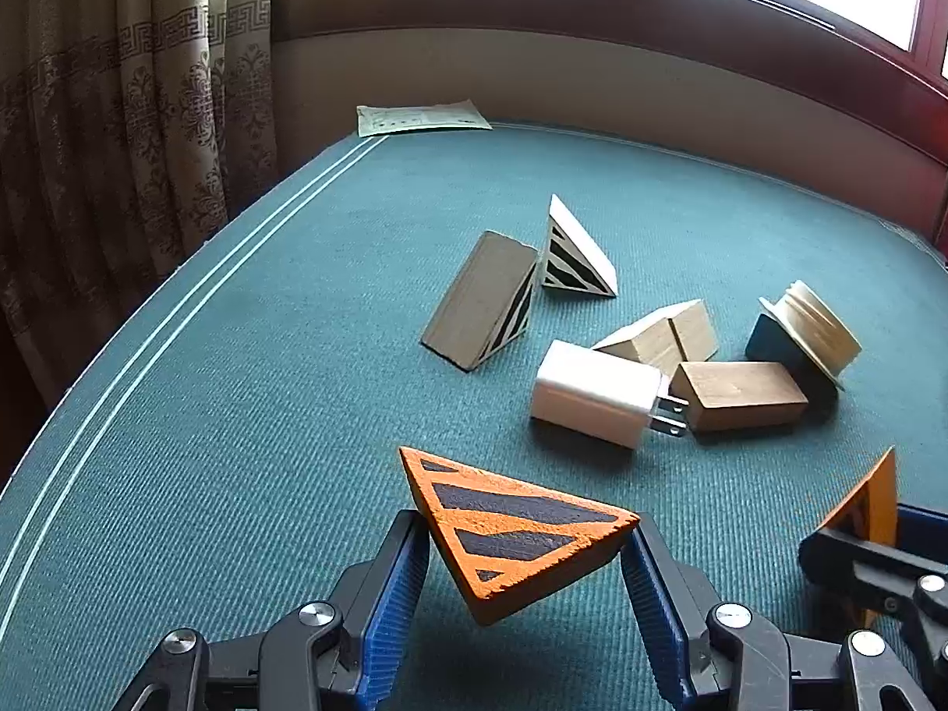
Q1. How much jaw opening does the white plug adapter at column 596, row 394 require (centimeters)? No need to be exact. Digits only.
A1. 3

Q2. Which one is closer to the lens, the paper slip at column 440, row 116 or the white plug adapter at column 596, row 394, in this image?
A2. white plug adapter

